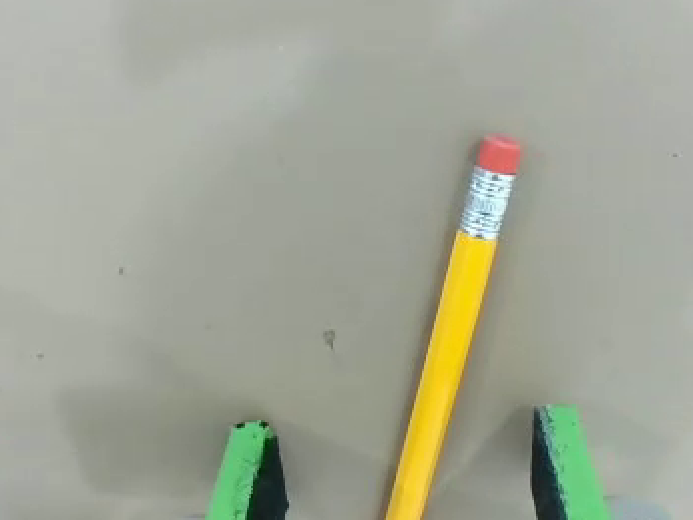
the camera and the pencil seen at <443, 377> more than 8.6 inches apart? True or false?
False.
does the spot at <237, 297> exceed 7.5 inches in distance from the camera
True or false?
False.
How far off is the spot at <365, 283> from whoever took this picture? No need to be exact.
About 5 inches.
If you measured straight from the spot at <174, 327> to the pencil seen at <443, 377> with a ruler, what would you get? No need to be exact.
About 2 inches.
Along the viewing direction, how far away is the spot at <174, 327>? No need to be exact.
About 5 inches.
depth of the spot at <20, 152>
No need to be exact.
About 5 inches.
